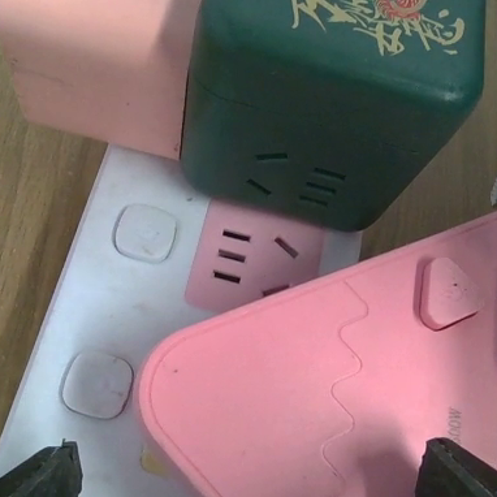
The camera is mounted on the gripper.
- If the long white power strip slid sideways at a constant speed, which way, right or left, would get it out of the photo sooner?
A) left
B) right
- A)
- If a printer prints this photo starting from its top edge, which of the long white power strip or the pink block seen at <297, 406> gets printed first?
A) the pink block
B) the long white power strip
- B)
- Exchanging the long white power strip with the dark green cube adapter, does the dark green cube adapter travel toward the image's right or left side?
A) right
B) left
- B)
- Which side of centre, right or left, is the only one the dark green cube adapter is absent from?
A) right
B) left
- B)
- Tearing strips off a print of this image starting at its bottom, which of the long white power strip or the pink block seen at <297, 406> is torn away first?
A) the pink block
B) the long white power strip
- A)
